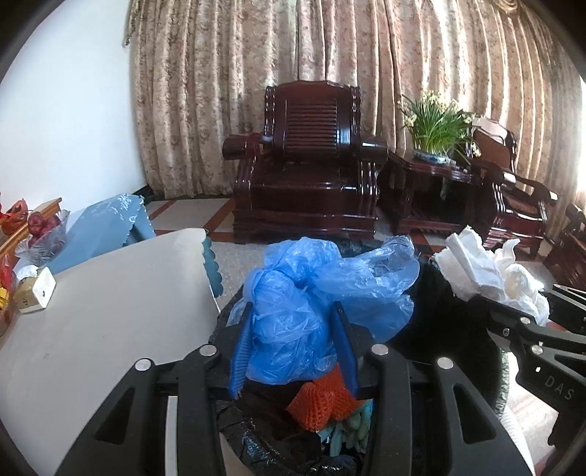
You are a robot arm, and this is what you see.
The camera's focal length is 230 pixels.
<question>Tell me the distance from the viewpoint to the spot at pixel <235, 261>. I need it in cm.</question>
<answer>116.3 centimeters.</answer>
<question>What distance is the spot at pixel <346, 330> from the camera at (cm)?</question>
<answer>Somewhere near 9.0 centimeters.</answer>
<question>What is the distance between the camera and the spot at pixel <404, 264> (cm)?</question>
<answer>Around 12.8 centimeters.</answer>
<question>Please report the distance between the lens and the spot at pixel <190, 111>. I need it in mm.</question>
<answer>Looks like 1590 millimeters.</answer>
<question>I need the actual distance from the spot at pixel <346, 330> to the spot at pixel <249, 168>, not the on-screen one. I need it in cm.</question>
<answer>That's roughly 117.7 centimeters.</answer>
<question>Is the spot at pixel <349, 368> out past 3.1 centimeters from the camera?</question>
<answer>yep</answer>
